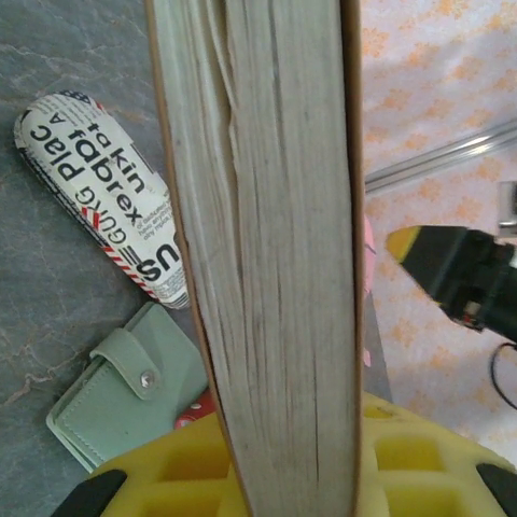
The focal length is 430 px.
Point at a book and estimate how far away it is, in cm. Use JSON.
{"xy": [259, 83], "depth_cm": 4.3}
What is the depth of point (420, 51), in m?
0.650
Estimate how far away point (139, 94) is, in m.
0.360
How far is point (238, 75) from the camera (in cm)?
4.2
